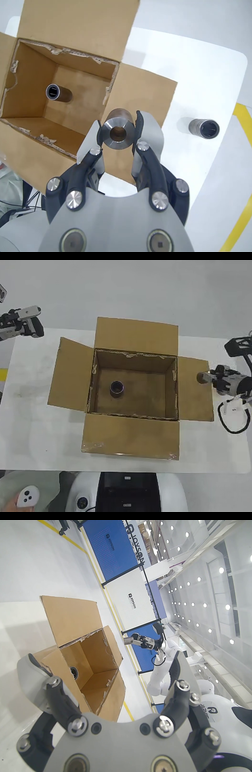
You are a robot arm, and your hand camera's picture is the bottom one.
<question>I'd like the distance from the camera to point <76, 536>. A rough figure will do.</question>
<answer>About 229 cm.</answer>
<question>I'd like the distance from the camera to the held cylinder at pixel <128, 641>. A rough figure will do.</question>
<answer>About 59 cm.</answer>
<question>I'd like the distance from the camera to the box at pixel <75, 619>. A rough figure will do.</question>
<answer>About 33 cm.</answer>
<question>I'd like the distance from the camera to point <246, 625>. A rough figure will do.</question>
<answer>About 434 cm.</answer>
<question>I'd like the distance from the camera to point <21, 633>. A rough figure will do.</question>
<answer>About 33 cm.</answer>
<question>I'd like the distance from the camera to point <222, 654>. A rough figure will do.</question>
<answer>About 586 cm.</answer>
